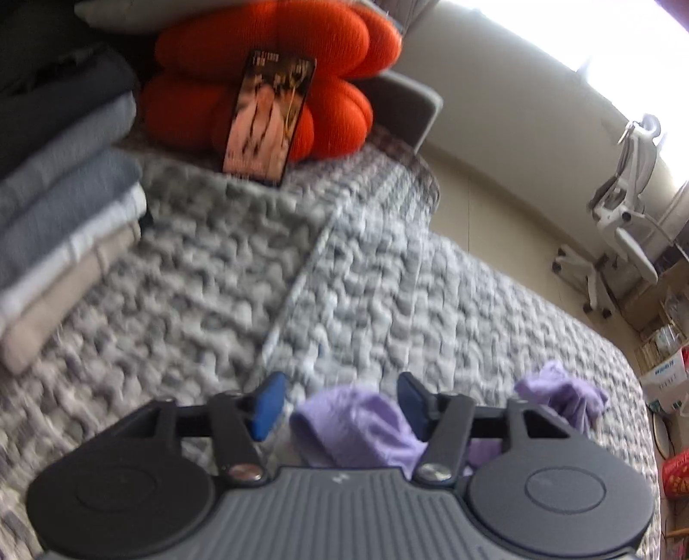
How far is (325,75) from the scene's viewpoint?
0.314 m

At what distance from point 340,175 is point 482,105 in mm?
1745

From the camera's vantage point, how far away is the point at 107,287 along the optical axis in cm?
20.0

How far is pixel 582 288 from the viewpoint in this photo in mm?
1422

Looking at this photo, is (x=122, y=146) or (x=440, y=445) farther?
(x=122, y=146)

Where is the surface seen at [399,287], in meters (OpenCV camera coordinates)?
(0.050, -0.014, 0.266)

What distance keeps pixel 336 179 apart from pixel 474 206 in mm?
1395

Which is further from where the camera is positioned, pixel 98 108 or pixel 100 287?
pixel 100 287

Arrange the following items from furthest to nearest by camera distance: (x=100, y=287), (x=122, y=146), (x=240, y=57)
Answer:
(x=122, y=146) → (x=240, y=57) → (x=100, y=287)

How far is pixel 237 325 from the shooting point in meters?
0.215

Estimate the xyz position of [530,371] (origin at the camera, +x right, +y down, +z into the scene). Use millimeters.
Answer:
(186, 65, 269)

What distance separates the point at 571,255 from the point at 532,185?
53.4cm

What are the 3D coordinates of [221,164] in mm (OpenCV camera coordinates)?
(-129, -153, 313)

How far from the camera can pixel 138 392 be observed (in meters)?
0.165

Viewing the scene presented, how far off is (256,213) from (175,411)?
225 millimetres

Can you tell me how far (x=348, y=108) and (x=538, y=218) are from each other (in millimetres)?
1920

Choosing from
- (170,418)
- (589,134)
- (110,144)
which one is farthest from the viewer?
(589,134)

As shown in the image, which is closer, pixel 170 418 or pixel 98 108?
pixel 170 418

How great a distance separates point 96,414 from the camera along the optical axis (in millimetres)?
145

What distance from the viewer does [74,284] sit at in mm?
171

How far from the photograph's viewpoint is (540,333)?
313mm

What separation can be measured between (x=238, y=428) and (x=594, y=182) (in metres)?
2.292

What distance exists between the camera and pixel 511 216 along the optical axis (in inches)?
66.16
